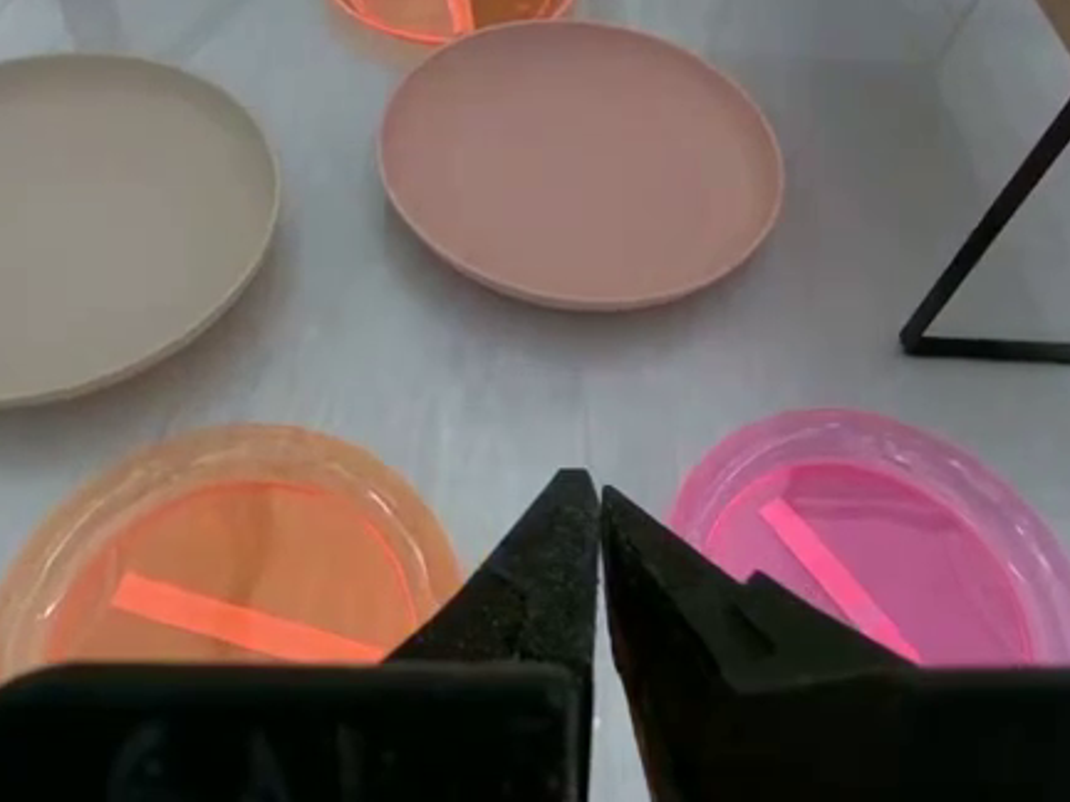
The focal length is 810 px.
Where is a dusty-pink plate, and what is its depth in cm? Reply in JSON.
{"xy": [583, 159], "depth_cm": 40.2}
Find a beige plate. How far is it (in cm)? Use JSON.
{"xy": [21, 236], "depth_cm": 34.6}
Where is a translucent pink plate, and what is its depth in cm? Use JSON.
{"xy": [835, 503], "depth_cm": 30.9}
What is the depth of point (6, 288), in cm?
33.0
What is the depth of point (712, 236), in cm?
37.2
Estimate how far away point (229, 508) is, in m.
0.291
